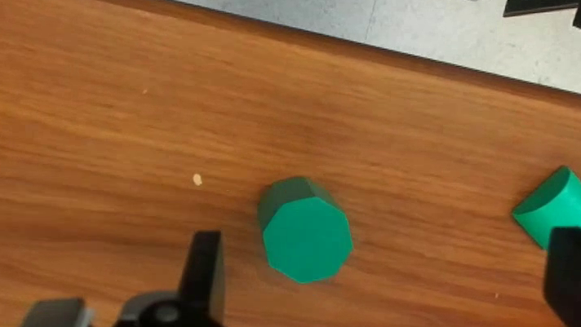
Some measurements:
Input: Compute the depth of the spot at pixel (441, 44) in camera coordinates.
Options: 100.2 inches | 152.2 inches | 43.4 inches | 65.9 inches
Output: 43.4 inches
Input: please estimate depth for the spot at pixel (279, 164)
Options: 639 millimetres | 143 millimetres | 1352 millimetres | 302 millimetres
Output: 302 millimetres
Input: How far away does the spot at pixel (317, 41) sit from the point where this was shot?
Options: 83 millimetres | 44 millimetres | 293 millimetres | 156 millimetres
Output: 293 millimetres
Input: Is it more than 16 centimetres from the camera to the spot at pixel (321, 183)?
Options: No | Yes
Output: Yes
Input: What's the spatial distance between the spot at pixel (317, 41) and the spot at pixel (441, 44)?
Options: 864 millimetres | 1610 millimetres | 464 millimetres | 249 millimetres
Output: 864 millimetres
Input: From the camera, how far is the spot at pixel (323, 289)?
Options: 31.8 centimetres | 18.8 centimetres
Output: 31.8 centimetres
